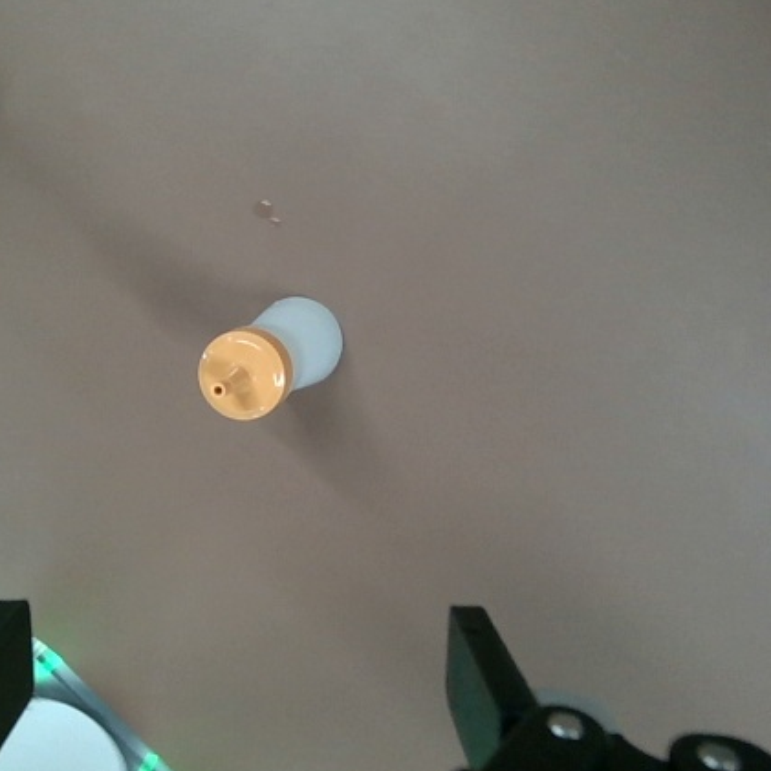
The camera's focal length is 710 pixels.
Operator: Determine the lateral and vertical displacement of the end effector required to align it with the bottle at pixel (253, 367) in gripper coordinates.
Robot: left 0.3 inches, then up 1.1 inches
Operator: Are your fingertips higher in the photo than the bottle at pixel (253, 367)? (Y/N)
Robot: N
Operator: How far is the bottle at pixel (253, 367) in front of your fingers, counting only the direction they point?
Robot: about 9.7 inches
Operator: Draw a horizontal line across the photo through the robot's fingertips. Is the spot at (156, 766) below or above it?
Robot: below
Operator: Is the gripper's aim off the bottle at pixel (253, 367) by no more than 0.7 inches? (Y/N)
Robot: N
